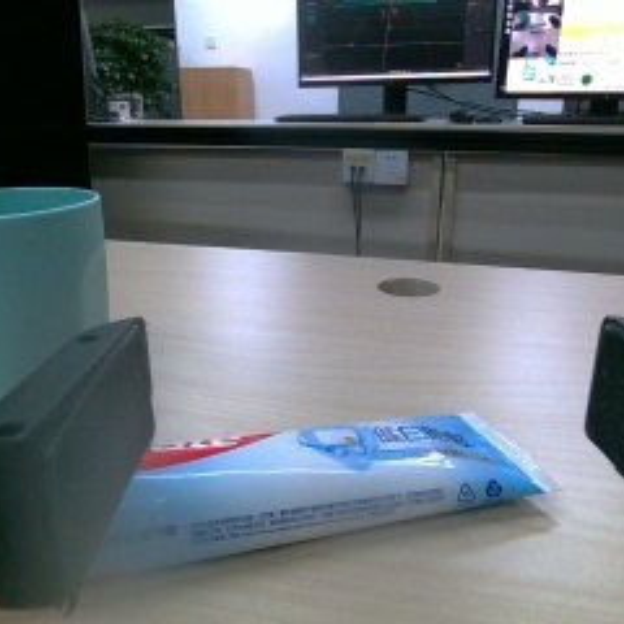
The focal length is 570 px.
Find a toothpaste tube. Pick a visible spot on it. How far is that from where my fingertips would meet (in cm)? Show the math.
Where the fingertips would meet: at (366, 344), depth ≈ 11.2 cm
Toothpaste tube: at (248, 492), depth ≈ 17.5 cm
Ahead = object depth - fingertip depth = 17.5 - 11.2 = 6.3 cm
Right of the fingertips ≈ -3.2 cm
Down from the fingertips ≈ 5.0 cm
Total distance = √(ahead² + right² + down²) = √(6.3² + (-3.2)² + 5.0²) = 8.7 cm
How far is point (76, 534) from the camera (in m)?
0.069
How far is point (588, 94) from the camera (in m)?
1.510
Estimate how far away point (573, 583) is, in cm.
17.1
